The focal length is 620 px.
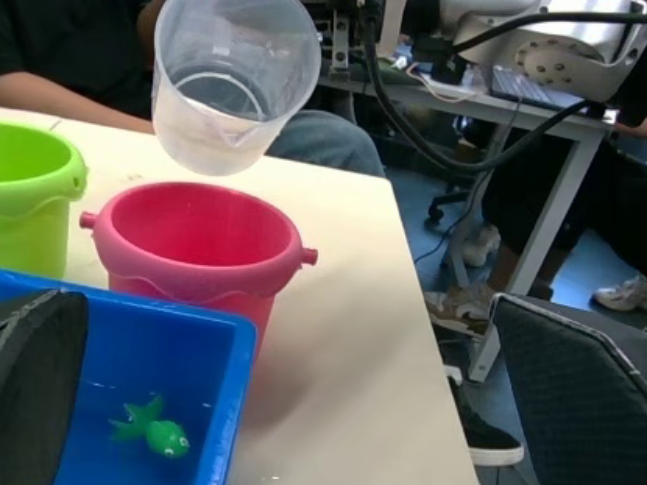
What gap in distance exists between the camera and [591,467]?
0.076 meters

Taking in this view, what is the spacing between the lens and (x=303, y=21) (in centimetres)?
34.1

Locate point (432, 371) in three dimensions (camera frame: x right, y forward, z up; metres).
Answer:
(0.075, 0.433, -0.090)

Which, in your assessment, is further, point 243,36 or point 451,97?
point 451,97

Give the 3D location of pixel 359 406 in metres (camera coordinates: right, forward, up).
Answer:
(0.021, 0.382, -0.102)

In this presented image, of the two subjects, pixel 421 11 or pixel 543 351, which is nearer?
pixel 543 351

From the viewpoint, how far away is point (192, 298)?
0.315 m

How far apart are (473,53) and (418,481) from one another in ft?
0.858

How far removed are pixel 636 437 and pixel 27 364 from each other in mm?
70

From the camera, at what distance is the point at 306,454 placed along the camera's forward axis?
33.3cm

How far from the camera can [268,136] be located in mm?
361

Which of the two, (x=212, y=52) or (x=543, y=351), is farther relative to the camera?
(x=212, y=52)

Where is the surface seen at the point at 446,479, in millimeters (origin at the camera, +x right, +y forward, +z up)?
(69, 345, -133)

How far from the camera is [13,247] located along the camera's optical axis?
356 millimetres

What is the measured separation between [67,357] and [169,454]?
223mm

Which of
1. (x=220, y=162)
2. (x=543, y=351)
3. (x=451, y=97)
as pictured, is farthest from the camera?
(x=451, y=97)

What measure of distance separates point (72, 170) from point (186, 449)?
7.44 inches

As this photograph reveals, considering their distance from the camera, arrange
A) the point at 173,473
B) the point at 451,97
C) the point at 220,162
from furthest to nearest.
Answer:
the point at 451,97 → the point at 220,162 → the point at 173,473

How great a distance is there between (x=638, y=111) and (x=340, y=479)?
28.8cm

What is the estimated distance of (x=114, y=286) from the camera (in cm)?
33.0

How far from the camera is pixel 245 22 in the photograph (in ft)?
1.202

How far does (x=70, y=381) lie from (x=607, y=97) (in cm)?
39.3

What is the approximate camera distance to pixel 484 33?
1.239 feet
